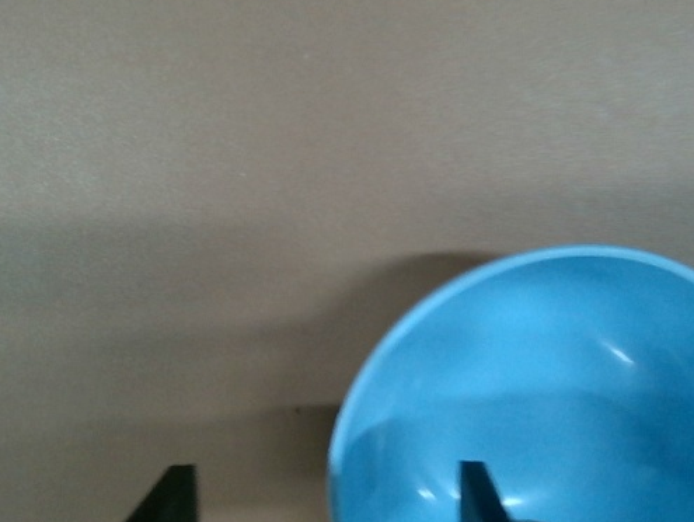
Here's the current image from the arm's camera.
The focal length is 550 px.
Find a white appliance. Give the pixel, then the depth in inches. white appliance not visible
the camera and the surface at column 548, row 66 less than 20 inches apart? yep
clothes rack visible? nope
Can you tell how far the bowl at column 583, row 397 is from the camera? 7.5 inches
